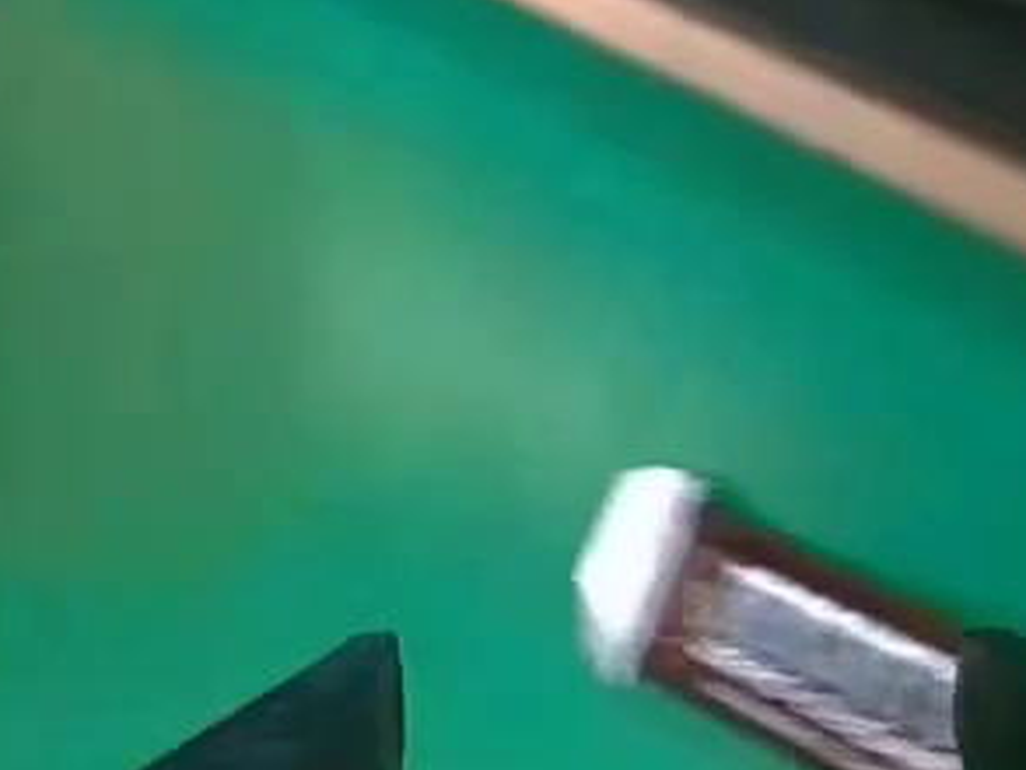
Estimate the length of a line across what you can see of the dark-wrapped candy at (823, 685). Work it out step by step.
True span ≈ 2.4 cm
Edges: (785, 749), (879, 594)
Span in pixels = √((879 - 785)² + (749 - 594)²) = 181 px
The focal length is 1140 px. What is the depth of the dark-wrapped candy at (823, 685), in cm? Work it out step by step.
Distance from the camera = focal length × true span / span in pixels = 1140 × 2.4 / 181 = 15.1 cm
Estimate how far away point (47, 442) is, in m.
0.21
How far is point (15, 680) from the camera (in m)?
0.22
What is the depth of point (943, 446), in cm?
14.5
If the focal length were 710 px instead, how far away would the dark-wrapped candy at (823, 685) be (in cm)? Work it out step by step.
Distance from the camera = focal length × true span / span in pixels = 710 × 2.4 / 181 = 9.4 cm
